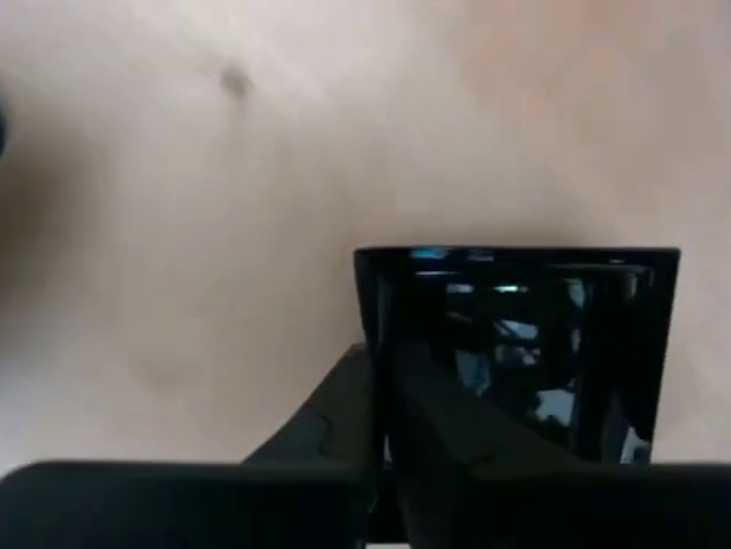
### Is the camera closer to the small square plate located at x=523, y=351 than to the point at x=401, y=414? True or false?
False

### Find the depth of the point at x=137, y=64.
The depth is 9.1cm.

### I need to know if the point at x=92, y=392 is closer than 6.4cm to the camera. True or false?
False

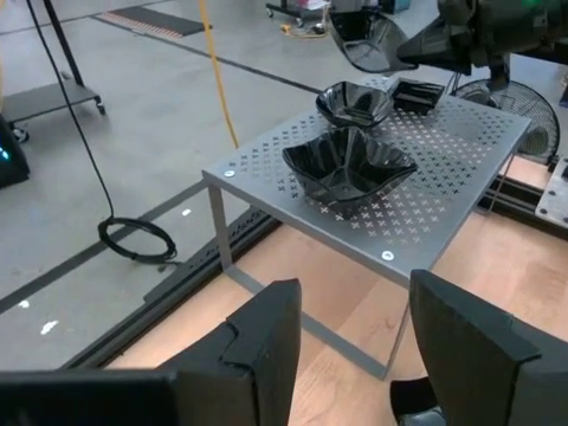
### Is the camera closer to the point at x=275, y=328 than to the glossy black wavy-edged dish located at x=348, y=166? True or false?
True

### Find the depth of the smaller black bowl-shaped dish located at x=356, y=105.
The depth is 40.5cm.

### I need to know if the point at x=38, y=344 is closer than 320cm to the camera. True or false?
True

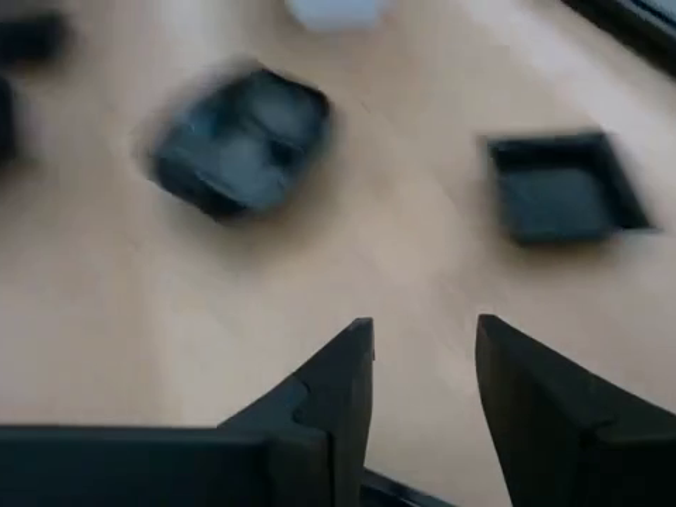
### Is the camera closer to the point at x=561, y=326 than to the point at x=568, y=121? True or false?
True

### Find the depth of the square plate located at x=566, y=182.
The depth is 20.3cm.

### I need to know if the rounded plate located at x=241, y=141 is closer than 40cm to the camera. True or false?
True

